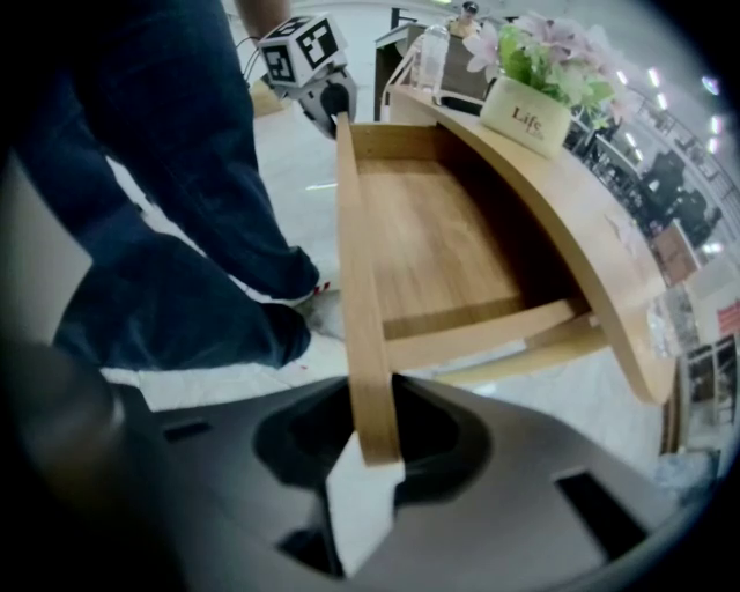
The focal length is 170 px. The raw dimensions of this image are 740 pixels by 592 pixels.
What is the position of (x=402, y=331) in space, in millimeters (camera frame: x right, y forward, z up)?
(21, 129, -31)

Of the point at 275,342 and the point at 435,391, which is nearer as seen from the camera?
the point at 435,391

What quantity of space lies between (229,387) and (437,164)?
81.5 centimetres

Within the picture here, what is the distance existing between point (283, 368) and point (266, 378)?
0.277 ft

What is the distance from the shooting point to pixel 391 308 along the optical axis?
0.135 metres

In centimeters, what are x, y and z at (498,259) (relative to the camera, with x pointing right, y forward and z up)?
(12.2, 14.9, 3.1)

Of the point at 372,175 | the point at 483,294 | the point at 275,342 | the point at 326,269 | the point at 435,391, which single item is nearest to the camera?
the point at 435,391

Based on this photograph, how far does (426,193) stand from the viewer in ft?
0.600

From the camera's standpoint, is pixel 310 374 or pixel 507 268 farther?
pixel 310 374

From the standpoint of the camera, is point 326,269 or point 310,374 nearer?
point 310,374

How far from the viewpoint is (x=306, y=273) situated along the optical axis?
42.6cm

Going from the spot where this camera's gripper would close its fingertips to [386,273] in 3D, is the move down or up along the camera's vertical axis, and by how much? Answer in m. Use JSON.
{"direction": "up", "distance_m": 0.068}

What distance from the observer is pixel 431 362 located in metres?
0.084

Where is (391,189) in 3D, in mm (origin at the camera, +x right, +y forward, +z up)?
(19, 186, 120)

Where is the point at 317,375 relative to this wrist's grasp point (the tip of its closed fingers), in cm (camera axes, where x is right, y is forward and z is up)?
(-14.7, 31.9, -17.3)

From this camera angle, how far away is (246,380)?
46.0cm

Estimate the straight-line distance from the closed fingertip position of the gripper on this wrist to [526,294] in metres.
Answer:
0.165

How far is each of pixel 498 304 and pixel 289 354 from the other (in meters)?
0.385

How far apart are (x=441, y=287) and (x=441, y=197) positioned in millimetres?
115

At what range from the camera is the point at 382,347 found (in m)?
0.085

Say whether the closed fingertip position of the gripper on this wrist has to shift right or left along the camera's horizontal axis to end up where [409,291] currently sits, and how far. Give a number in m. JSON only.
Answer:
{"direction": "right", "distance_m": 0.035}

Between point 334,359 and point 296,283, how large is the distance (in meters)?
0.215

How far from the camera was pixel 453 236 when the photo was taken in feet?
0.514

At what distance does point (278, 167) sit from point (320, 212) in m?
0.674

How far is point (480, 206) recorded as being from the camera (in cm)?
17.6

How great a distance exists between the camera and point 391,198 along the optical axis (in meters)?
0.179

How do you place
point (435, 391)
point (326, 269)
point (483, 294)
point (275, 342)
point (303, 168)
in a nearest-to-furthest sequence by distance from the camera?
point (435, 391)
point (483, 294)
point (275, 342)
point (326, 269)
point (303, 168)
